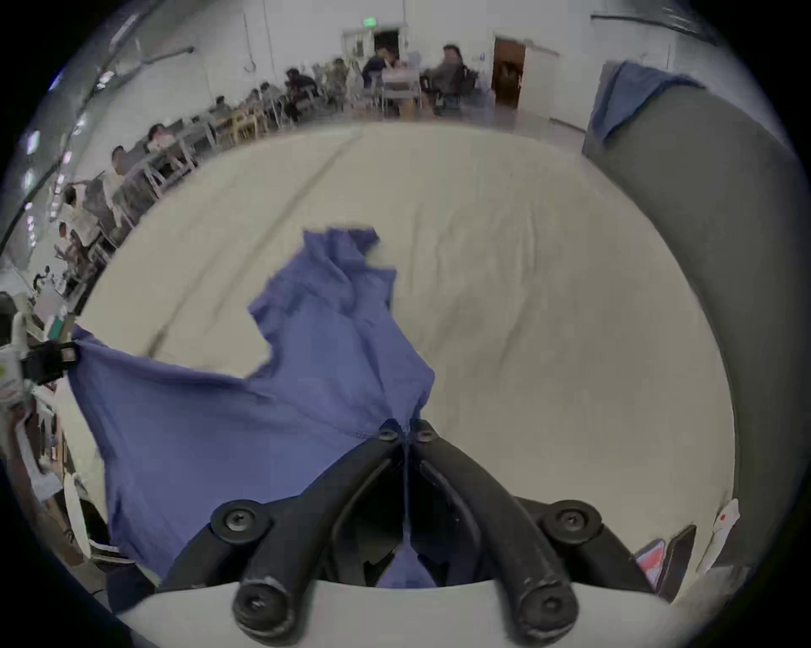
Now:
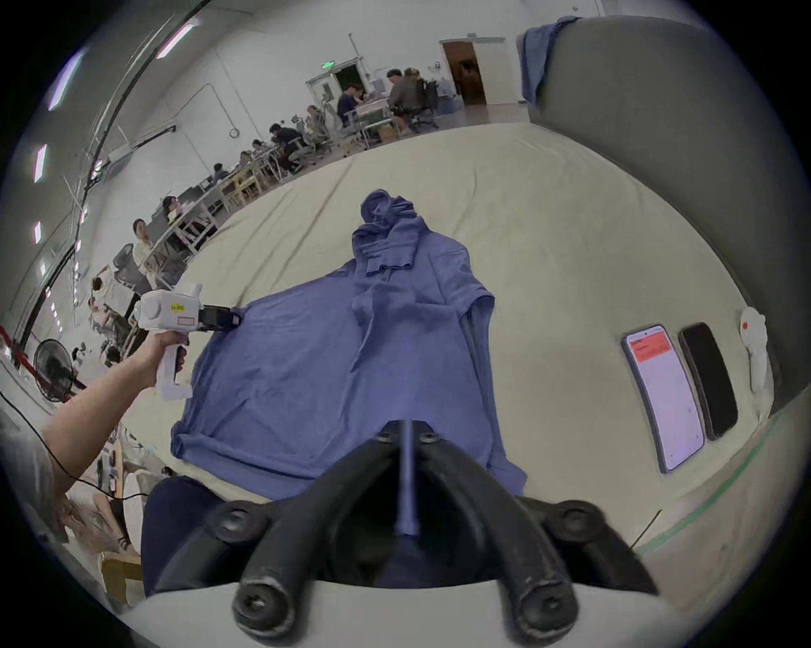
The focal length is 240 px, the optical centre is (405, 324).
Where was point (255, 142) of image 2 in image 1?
[265, 83]
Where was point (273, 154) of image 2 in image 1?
[282, 98]
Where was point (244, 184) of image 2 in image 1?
[243, 123]
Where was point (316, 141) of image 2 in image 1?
[330, 94]
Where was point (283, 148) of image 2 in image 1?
[293, 94]
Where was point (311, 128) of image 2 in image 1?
[328, 81]
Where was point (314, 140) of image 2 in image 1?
[329, 93]
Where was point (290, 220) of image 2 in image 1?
[253, 202]
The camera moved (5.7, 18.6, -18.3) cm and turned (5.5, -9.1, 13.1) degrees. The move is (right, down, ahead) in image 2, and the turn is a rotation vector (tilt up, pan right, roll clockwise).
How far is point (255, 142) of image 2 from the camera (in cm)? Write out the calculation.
Same point in image 1: (265, 83)
Lens distortion: too large to triangulate
Depth ≈ 408.4 cm
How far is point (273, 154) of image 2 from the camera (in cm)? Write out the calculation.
Same point in image 1: (282, 98)
Lens distortion: too large to triangulate
Depth ≈ 358.9 cm
